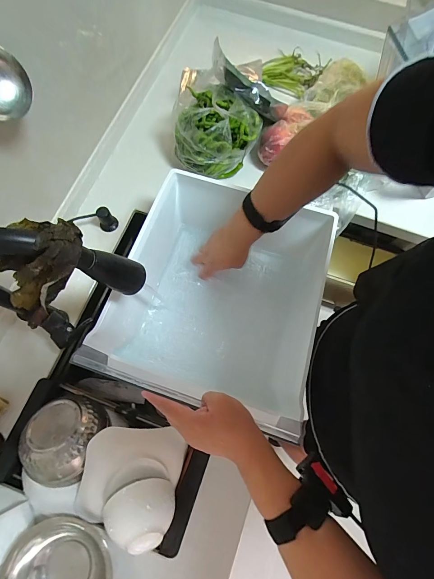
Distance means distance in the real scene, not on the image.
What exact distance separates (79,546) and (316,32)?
1.422 meters

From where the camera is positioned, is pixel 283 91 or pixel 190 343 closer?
pixel 190 343

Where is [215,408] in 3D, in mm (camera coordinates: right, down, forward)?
(-1, 156, 395)

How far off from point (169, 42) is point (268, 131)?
1.325 ft

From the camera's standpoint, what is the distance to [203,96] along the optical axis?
2.316 feet

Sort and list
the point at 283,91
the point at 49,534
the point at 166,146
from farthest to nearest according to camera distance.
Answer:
the point at 283,91 > the point at 166,146 > the point at 49,534

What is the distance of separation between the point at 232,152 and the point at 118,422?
25.23 inches

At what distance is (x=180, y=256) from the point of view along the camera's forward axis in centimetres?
69.2

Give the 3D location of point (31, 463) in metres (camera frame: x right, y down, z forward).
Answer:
(-0.309, 0.290, 0.502)

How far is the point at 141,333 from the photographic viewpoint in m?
0.635

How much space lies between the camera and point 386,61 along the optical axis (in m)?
0.688

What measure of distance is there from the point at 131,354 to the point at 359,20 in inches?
44.24

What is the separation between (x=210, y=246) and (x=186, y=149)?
11.06 inches

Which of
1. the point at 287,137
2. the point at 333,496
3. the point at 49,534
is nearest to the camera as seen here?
the point at 333,496

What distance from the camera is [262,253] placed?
692 mm

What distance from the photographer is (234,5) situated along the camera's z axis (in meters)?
0.957

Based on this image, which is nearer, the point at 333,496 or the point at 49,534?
the point at 333,496

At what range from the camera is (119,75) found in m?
0.808

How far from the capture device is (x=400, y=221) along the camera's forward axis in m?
0.725

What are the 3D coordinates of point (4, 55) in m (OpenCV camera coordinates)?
(-0.293, -0.323, 0.416)

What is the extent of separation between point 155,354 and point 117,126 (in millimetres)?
569

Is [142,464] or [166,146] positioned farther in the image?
[166,146]

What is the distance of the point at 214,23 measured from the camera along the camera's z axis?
3.432 ft
